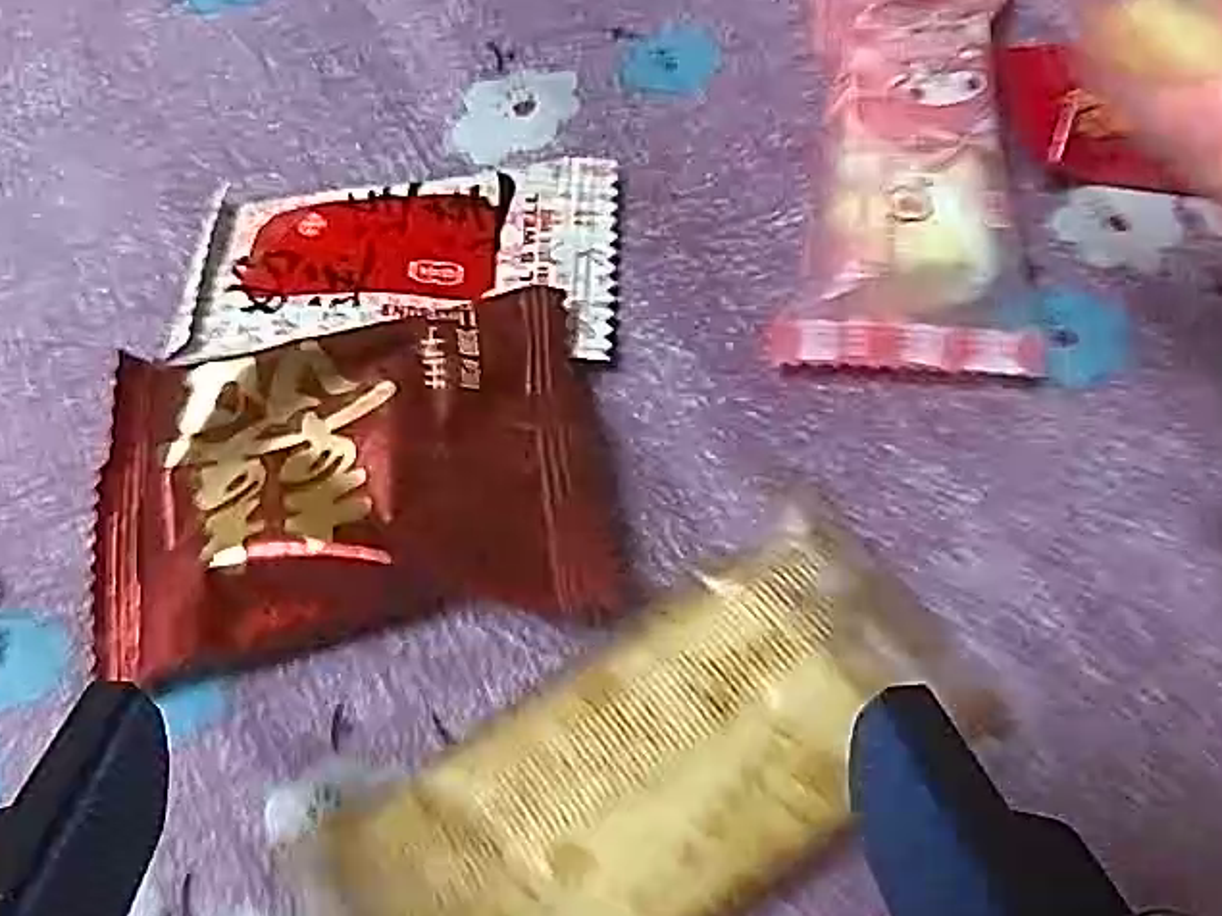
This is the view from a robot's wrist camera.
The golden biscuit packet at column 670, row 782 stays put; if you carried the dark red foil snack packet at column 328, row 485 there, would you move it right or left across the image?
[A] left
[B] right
B

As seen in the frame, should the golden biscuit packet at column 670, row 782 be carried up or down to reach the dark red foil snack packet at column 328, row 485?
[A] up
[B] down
A

